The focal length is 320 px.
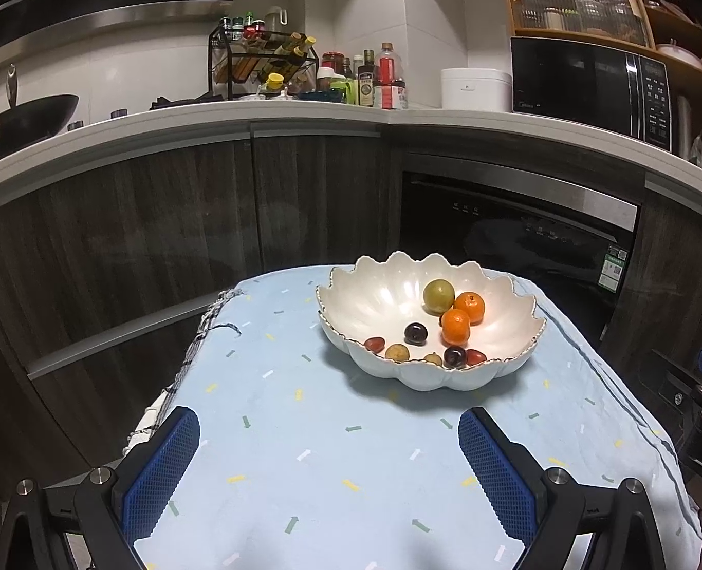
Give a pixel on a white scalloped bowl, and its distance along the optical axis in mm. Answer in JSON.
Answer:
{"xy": [374, 298], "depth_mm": 470}

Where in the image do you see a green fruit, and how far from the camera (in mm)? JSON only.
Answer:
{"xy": [439, 296], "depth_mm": 439}

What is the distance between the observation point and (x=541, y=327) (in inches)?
12.28

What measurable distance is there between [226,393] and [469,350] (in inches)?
11.09

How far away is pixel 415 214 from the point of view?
32.37 inches

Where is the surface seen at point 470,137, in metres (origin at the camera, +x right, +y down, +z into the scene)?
(0.274, -0.339, 0.626)

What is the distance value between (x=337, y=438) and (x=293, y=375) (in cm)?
10.1

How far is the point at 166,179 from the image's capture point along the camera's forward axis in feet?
1.573

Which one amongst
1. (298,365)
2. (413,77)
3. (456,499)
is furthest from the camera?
(413,77)

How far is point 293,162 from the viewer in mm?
641

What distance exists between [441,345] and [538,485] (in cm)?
33.1

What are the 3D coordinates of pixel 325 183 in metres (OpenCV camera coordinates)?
(-0.058, -0.240, 0.715)

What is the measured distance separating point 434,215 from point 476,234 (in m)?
0.127

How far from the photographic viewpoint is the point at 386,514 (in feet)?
0.623

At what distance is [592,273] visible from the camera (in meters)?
0.491

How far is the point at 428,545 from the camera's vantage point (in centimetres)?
16.3

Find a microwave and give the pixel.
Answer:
(589, 83)

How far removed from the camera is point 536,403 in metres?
0.290

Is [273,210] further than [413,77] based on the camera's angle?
No

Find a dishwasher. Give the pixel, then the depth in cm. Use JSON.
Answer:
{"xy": [512, 238], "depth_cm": 62.6}

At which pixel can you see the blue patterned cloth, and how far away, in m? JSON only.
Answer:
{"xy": [311, 484], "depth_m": 0.214}

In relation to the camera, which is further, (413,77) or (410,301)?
(413,77)

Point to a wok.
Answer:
(24,118)
